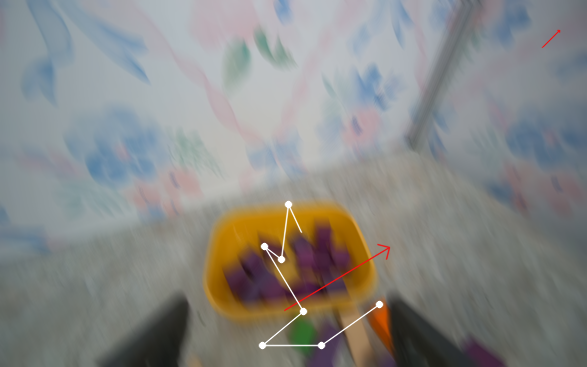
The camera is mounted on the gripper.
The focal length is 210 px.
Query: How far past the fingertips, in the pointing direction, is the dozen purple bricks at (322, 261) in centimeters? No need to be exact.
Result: 19
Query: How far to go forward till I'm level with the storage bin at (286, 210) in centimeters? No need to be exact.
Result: 26
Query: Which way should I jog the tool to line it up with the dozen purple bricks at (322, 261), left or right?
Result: right
